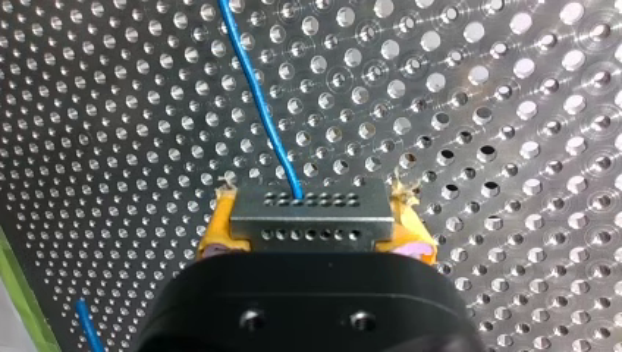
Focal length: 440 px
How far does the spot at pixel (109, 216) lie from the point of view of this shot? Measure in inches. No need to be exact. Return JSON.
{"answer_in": 14}

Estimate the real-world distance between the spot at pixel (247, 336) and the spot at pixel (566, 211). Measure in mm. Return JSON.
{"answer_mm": 209}

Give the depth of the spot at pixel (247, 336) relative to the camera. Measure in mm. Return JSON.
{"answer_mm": 70}

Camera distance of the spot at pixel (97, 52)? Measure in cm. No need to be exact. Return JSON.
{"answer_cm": 30}

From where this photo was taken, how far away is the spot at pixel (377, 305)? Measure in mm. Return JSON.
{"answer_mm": 75}

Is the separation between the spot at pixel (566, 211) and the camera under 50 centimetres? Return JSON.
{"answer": true}

